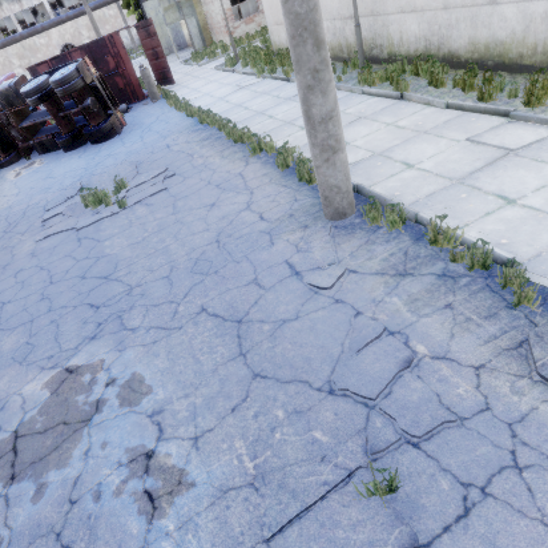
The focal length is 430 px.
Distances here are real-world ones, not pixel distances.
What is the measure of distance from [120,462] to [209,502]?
45.2 inches

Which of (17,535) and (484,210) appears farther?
(484,210)

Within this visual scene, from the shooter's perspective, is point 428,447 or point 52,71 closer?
point 428,447

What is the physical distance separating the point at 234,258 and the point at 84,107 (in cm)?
1288

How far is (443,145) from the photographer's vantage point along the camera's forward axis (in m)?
7.96

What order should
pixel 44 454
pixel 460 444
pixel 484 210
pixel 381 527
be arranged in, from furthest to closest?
pixel 484 210
pixel 44 454
pixel 460 444
pixel 381 527

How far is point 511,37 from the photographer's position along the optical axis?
9.54 metres

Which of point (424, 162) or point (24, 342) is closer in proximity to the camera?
point (24, 342)

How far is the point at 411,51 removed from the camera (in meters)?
12.2

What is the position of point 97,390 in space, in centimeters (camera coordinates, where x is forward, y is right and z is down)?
(506, -222, 147)

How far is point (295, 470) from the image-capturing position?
3.59 metres

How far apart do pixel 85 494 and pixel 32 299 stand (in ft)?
15.7

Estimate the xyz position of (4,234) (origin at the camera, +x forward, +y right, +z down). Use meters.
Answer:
(11.00, -7.39, -1.07)

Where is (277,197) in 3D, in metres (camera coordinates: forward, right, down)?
(8.13, 0.02, -1.41)

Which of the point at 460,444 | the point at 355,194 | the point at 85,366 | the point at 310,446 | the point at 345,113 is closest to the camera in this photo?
the point at 460,444

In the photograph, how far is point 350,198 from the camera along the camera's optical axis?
22.1ft

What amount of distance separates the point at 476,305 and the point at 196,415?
316 centimetres

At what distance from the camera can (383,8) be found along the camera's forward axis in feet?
40.7

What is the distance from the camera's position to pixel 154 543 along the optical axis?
3.36m

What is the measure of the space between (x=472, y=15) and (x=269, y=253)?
25.1ft

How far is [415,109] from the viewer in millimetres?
9726

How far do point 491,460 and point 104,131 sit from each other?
55.6 ft

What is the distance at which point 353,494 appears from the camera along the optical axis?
10.9 ft
